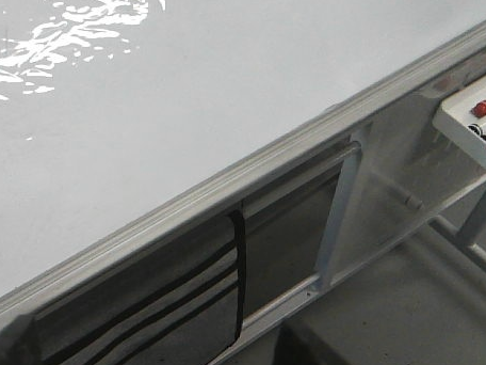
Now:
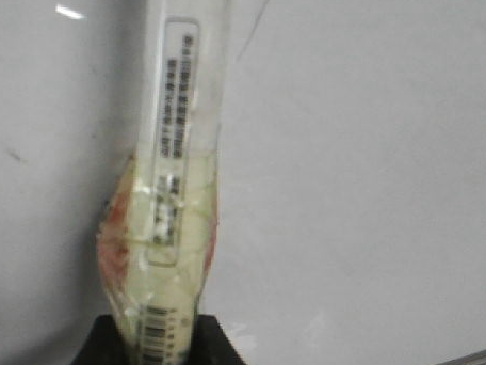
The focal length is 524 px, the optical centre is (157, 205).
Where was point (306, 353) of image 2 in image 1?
[112, 196]
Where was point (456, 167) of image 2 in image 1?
[143, 78]
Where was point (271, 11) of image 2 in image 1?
[10, 36]
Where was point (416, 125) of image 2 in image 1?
[109, 65]
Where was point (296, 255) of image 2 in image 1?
[80, 144]
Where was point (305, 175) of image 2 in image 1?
[64, 104]
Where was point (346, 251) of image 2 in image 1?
[106, 136]
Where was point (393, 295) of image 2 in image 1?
[146, 153]
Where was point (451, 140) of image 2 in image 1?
[132, 67]
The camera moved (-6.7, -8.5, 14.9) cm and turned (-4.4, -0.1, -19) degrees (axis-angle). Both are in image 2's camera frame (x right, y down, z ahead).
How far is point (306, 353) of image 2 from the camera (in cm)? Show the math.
Match in image 1: (112, 196)
Lens distortion: small
Without the rotation = (112, 196) rotated by (4.4, 0.1, 19) degrees = (125, 142)
Parallax in y = 142 − 353 = -211 px
Pixels from centre = 142 − 205 = -63 px
Depth = (focal length × move down − pixels from centre × move ahead) ÷ parallax = (524 × (-8.5) − (-63) × 14.9) ÷ (-211) = (-4454 − (-938.7)) ÷ (-211) = -3515.3 ÷ (-211) = 16.7 cm
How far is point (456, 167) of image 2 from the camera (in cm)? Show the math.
Match in image 1: (143, 78)
Lens distortion: small
Without the rotation = (143, 78) rotated by (4.4, 0.1, 19) degrees = (193, 38)
Parallax in x = 193 − 456 = -263 px
Pixels from centre = 193 − 157 = 36 px
Depth = (focal length × move right − pixels from centre × move ahead) ÷ parallax = (524 × (-6.7) − 36 × 14.9) ÷ (-263) = (-3510.8 − 536.4) ÷ (-263) = -4047.2 ÷ (-263) = 15.4 cm
